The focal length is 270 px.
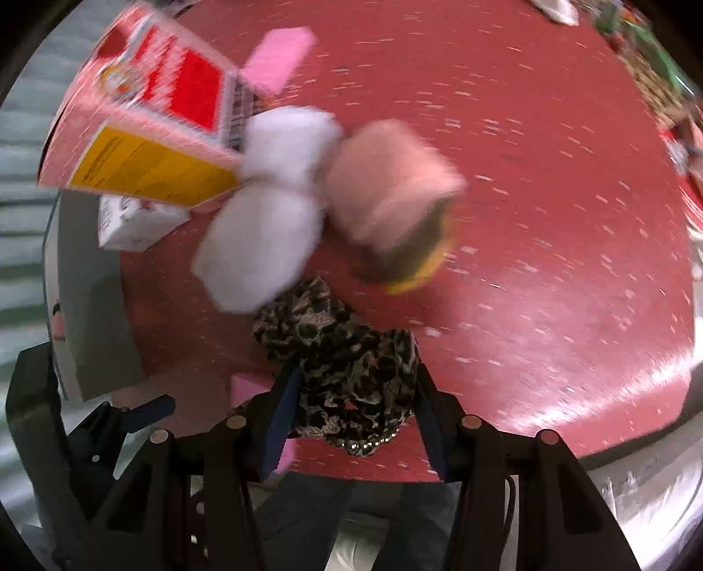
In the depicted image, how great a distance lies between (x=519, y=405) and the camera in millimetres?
136

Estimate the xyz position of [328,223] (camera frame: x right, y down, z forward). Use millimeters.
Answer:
(-15, -48, 164)

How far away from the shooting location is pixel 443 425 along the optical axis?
7.8 cm

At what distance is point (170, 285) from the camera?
0.739 ft

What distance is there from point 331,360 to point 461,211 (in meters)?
0.106

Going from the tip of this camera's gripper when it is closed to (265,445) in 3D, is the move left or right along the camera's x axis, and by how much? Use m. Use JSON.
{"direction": "left", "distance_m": 0.028}

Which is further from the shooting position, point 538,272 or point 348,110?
point 348,110

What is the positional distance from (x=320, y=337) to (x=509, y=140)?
0.156 meters

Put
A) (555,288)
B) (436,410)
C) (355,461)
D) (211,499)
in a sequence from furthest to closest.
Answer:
(355,461) → (555,288) → (436,410) → (211,499)

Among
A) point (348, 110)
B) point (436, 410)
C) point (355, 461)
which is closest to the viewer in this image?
point (436, 410)

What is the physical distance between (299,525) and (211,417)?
0.270m

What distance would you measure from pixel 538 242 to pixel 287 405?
0.500ft

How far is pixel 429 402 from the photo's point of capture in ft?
0.297

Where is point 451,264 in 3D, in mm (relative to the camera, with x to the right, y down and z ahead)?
(54, -20, 143)

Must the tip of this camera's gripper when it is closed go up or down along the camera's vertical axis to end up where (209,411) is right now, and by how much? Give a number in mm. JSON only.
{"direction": "down", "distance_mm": 73}

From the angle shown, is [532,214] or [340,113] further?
[340,113]

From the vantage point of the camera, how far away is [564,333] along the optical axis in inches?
4.85

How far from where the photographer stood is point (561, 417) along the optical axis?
125mm

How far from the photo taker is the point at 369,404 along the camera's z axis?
0.106 m

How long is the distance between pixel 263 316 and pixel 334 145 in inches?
4.41

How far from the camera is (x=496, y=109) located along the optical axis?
12.0 centimetres

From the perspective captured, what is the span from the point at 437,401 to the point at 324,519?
1.437 ft

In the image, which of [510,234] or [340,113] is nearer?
[510,234]

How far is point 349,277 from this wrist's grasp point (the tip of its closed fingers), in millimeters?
61

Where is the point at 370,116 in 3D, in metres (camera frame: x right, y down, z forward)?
(0.011, -0.120, 0.147)

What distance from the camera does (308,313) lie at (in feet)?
0.421

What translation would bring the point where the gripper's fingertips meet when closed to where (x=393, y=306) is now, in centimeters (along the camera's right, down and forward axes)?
(2.2, -3.3, 2.7)
